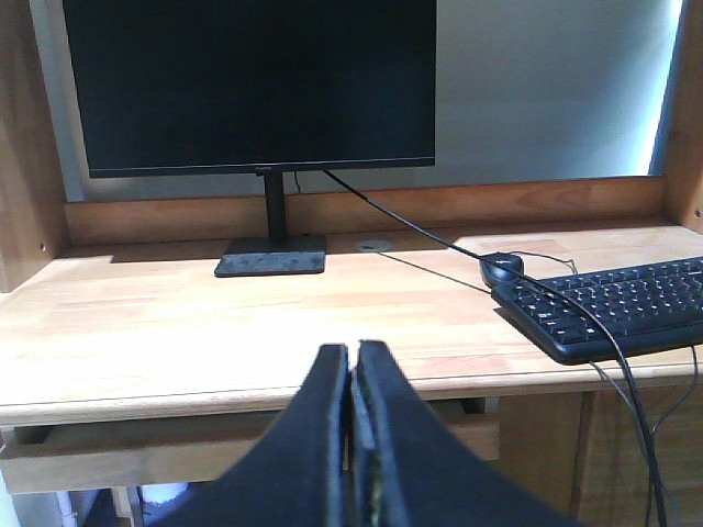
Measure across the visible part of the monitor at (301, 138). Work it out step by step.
Physical span ≈ 54.7 cm
Edges: (84, 138), (434, 138)
Span in pixels = 434 - 84 = 350 px
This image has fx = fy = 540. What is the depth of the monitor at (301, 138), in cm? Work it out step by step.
Distance from the camera = focal length * physical span / span in pixels = 540 * 54.7 / 350 = 84.4 cm
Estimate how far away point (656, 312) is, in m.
0.647
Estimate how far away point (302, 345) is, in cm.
65.2
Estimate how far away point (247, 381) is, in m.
0.581
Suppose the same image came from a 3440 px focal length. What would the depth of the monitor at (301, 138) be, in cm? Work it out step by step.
Distance from the camera = focal length * physical span / span in pixels = 3440 * 54.7 / 350 = 537.6 cm
